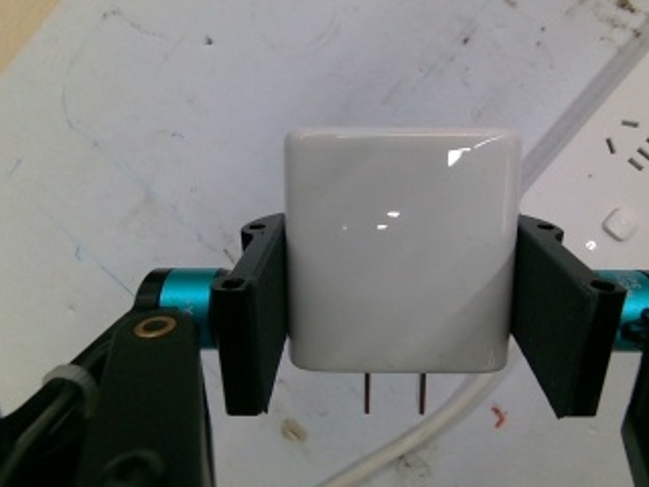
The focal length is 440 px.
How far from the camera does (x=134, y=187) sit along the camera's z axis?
26.7cm

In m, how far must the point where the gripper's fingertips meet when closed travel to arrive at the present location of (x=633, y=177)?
0.155

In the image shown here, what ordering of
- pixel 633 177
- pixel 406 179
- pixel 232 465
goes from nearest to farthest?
1. pixel 406 179
2. pixel 633 177
3. pixel 232 465

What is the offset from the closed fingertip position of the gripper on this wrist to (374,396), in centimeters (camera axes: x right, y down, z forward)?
(0.9, 7.6, 12.5)

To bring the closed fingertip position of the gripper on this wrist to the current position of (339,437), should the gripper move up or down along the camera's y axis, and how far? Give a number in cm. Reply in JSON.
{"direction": "down", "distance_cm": 9.8}

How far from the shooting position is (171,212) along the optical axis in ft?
0.862

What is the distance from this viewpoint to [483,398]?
22.8 centimetres

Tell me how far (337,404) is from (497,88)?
195mm

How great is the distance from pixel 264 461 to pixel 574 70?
27.4 cm

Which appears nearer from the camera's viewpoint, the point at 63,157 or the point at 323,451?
the point at 323,451

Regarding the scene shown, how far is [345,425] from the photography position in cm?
24.0

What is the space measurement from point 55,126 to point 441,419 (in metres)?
0.283

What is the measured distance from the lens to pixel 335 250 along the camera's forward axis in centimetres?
9.1

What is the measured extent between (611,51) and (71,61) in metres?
0.313

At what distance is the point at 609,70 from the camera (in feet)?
0.737

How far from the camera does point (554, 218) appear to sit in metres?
0.199

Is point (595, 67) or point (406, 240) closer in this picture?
point (406, 240)

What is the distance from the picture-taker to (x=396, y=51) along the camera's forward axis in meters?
0.245

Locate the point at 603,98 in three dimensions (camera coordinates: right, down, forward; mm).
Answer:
(135, -70, 202)

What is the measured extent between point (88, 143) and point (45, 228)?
2.25 inches

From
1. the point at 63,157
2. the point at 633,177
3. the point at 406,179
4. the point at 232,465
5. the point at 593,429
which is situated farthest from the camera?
the point at 63,157

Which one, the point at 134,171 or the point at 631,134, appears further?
the point at 134,171

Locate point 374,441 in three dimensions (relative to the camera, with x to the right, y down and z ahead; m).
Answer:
(0.027, 0.107, 0.237)

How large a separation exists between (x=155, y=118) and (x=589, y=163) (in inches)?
9.36

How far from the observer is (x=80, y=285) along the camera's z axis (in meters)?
0.270

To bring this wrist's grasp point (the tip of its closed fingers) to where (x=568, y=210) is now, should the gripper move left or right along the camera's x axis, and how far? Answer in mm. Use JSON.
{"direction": "right", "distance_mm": 97}

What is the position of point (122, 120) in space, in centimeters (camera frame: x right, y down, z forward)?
(-12.0, -7.3, 27.1)
